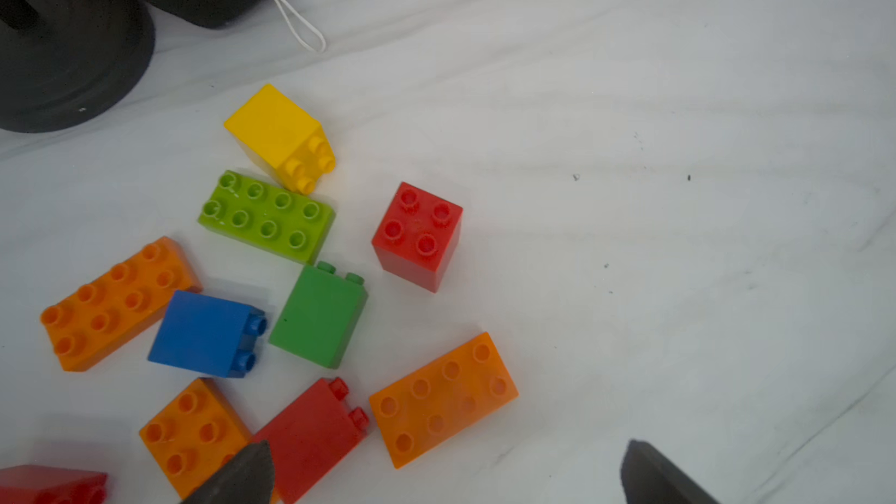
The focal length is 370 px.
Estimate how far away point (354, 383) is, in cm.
17.9
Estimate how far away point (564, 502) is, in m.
0.166
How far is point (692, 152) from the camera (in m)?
0.225
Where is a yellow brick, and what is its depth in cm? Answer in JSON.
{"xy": [280, 135], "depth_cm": 18.2}
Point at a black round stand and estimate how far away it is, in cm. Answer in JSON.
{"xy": [43, 46], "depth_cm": 21.0}
